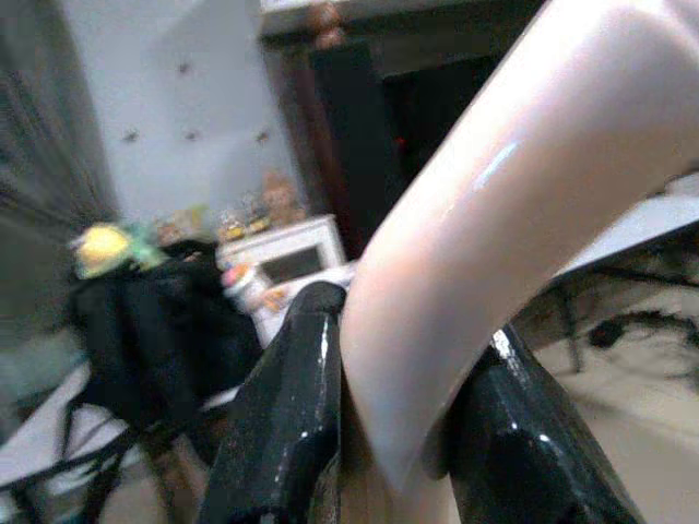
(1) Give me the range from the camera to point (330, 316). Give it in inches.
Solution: 2.8
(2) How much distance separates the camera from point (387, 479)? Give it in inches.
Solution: 2.6
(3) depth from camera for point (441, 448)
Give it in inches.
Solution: 2.7
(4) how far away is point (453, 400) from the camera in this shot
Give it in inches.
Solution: 2.6
